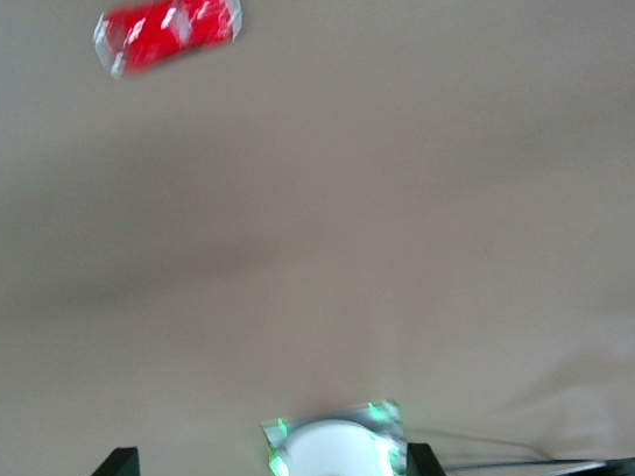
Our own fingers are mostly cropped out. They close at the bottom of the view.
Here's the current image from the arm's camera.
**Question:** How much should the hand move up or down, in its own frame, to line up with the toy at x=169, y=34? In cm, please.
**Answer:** Up by 25.1 centimeters

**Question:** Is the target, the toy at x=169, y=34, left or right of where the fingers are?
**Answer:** Left

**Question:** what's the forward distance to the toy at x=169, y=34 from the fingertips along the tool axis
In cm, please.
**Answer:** 23.2 centimeters

